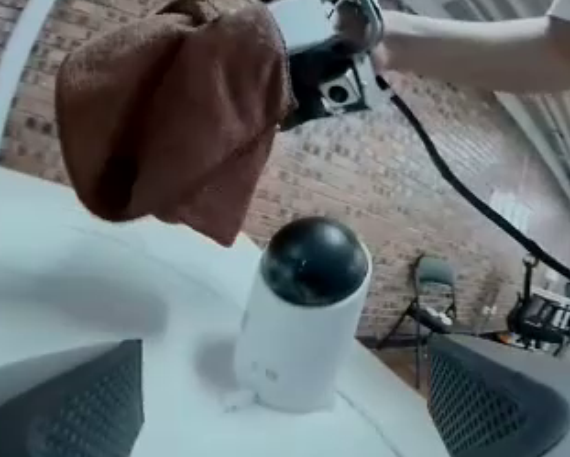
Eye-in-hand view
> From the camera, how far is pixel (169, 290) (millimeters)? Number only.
263
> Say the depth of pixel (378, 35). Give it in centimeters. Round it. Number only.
18
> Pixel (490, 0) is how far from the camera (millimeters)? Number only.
1230
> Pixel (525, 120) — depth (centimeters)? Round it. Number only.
225
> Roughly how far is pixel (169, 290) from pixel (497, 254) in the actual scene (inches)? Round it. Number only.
126
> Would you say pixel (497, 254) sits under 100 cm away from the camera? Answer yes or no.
No.
